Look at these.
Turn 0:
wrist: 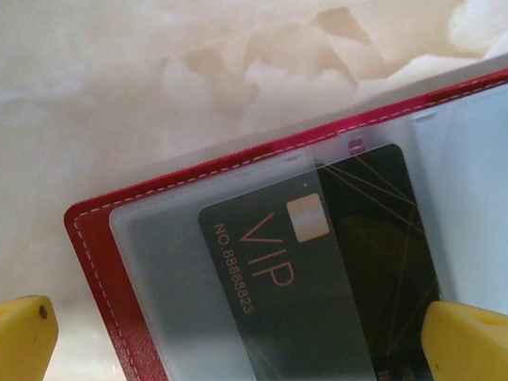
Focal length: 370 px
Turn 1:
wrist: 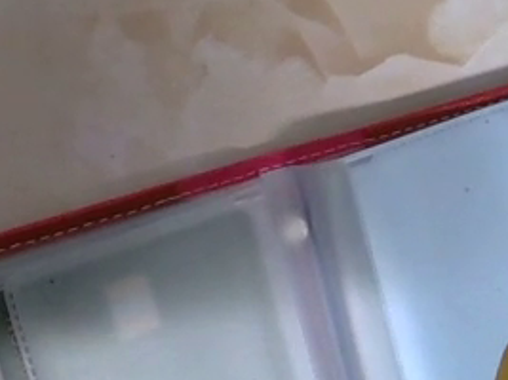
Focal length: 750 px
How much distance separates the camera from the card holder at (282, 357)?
approx. 165mm
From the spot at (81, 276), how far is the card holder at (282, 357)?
approx. 47mm
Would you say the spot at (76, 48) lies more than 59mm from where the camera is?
yes
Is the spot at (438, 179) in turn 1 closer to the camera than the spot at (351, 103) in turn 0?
no
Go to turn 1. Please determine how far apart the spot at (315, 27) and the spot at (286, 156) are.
approx. 28mm
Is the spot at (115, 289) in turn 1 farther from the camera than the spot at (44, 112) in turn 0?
yes
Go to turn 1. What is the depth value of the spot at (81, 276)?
approx. 146mm
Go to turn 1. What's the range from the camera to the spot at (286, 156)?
approx. 162mm
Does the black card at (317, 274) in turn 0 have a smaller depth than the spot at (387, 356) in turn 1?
yes
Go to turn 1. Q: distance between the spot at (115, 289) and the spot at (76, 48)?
approx. 48mm
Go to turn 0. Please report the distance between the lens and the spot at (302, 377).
approx. 102mm
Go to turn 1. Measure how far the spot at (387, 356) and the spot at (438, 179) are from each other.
approx. 39mm
